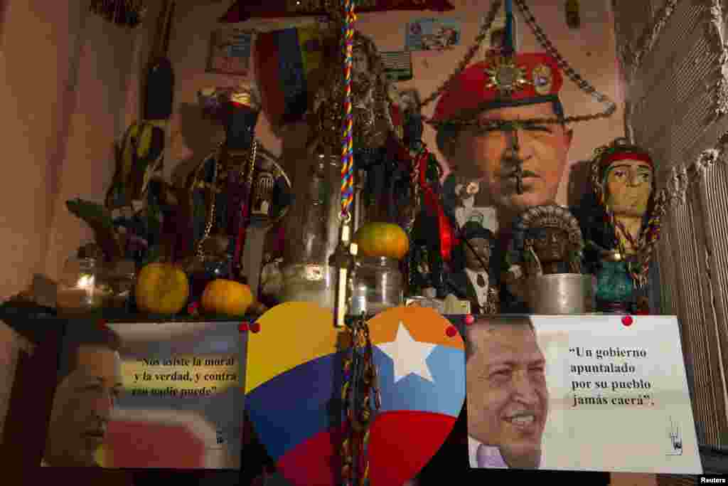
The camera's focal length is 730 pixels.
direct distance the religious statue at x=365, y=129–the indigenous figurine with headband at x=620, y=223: 39.8 cm.
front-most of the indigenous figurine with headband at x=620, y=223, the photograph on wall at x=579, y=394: The photograph on wall.
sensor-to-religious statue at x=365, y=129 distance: 109.2 cm.
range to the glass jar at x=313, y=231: 103.4 cm.
